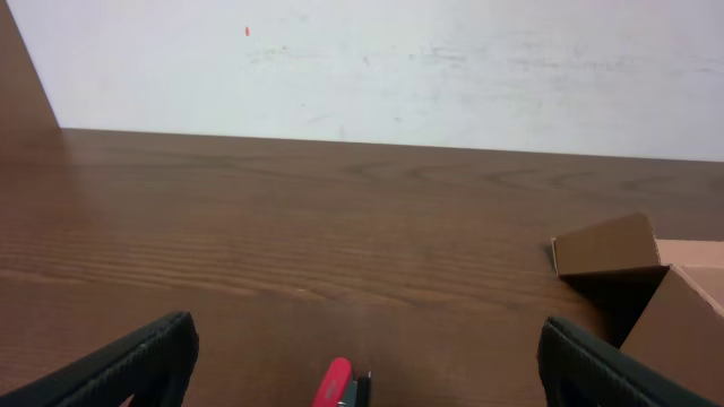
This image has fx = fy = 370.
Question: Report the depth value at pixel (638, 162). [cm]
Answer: Approx. 59.6 cm

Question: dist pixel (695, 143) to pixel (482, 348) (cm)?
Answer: Approx. 57.8 cm

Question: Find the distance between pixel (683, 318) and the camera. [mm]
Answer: Approx. 209 mm

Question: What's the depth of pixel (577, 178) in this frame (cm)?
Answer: Approx. 54.2 cm

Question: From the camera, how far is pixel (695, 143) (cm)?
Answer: Approx. 59.1 cm

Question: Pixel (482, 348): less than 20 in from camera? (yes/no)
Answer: Yes

